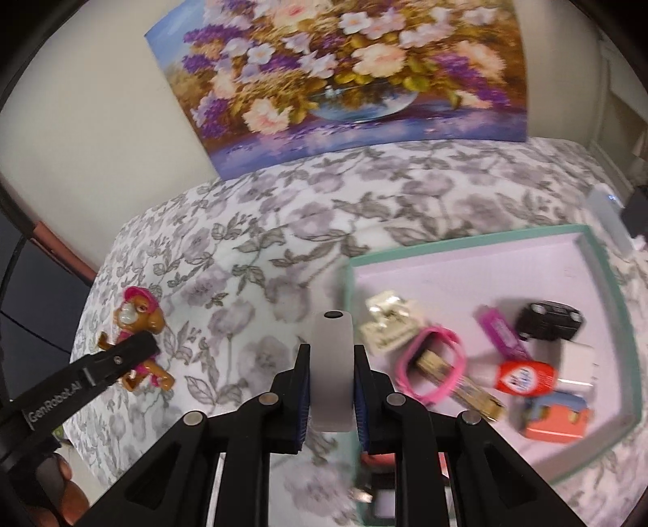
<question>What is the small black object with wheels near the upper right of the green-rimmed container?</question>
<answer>A toy car</answer>
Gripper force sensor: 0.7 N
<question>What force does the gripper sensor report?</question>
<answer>The gripper sensor reports a force of 0.7 N.</answer>
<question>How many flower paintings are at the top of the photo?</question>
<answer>There is one flower painting.</answer>
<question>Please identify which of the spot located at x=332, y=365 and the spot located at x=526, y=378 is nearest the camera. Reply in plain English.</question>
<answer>Closer: the spot located at x=332, y=365</answer>
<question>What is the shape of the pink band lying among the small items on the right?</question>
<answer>A ring</answer>
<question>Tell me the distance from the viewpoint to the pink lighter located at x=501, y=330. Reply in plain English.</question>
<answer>The pink lighter located at x=501, y=330 sits about 17.1 cm away.</answer>
